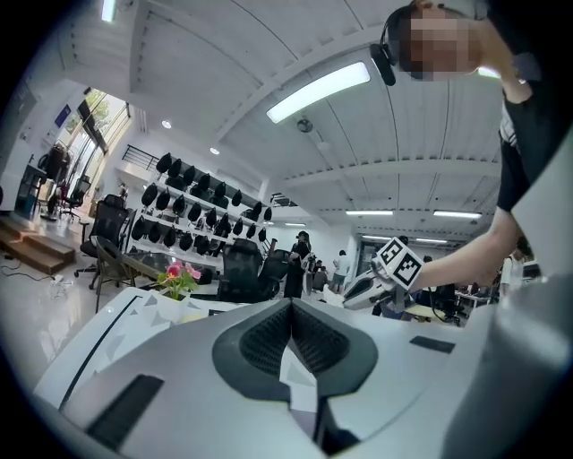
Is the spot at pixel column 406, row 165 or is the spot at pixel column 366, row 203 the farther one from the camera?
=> the spot at pixel column 366, row 203
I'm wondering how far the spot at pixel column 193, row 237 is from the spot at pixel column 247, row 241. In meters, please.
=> approx 0.77 metres
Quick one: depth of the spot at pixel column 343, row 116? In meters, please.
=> The depth is 1.42 metres.
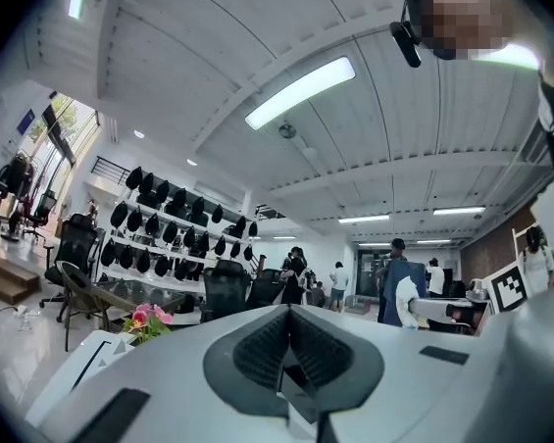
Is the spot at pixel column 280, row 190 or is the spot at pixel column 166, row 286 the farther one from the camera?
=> the spot at pixel column 280, row 190
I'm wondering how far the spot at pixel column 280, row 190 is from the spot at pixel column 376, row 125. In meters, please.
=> approx 2.25 metres
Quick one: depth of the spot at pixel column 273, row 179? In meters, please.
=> The depth is 3.15 metres.
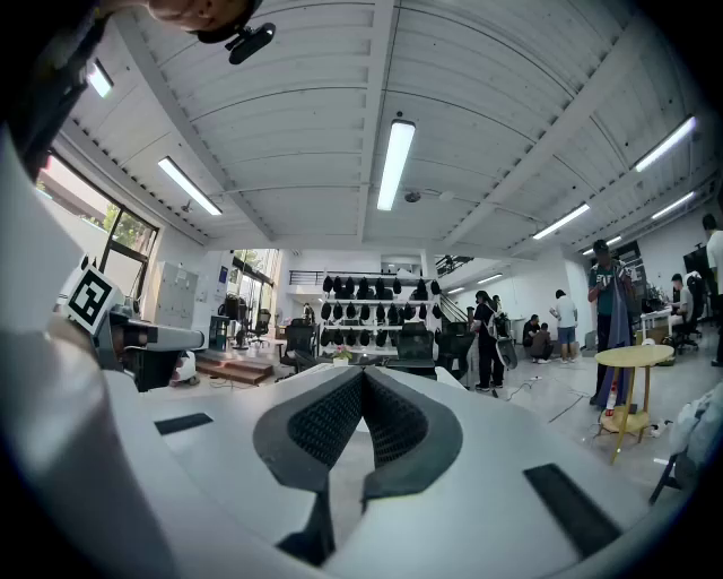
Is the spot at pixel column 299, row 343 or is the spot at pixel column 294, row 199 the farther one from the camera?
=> the spot at pixel column 299, row 343
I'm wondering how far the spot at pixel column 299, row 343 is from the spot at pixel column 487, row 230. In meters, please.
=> approx 4.33 metres
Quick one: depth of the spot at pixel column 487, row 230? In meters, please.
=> The depth is 3.01 metres.
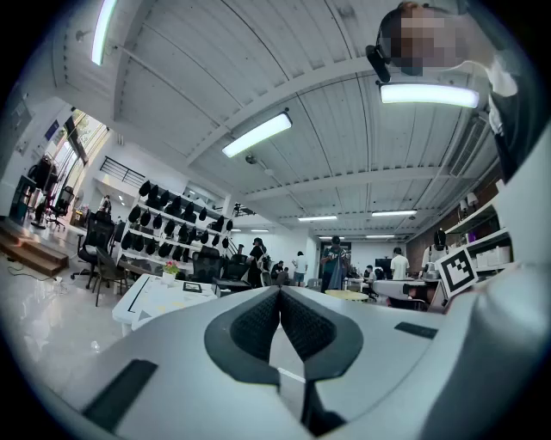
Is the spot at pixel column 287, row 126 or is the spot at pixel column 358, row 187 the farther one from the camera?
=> the spot at pixel column 358, row 187
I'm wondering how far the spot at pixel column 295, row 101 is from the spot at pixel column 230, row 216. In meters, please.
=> approx 3.04 metres
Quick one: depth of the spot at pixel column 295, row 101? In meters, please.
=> The depth is 1.29 metres.
